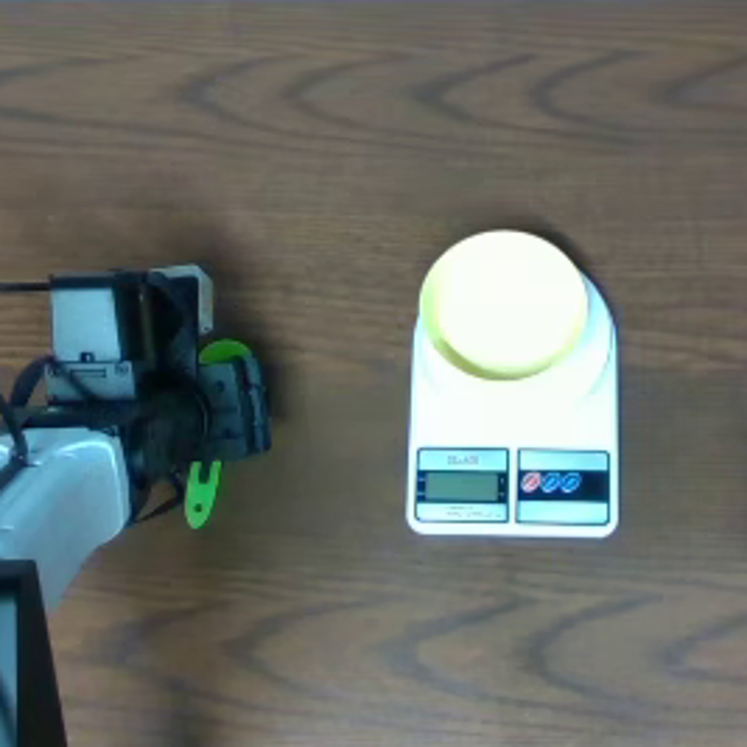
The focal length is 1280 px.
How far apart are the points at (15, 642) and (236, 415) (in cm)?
39.0
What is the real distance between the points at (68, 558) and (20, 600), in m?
0.12
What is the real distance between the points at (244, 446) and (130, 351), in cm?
12.6
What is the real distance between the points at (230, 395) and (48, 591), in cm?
29.6
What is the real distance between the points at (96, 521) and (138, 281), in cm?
17.5
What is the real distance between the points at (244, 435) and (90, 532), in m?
0.23
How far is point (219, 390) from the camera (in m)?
0.84
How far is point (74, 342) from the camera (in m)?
0.72
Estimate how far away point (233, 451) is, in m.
0.85
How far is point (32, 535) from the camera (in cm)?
54.6
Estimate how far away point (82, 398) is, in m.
0.73
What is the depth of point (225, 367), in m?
0.84
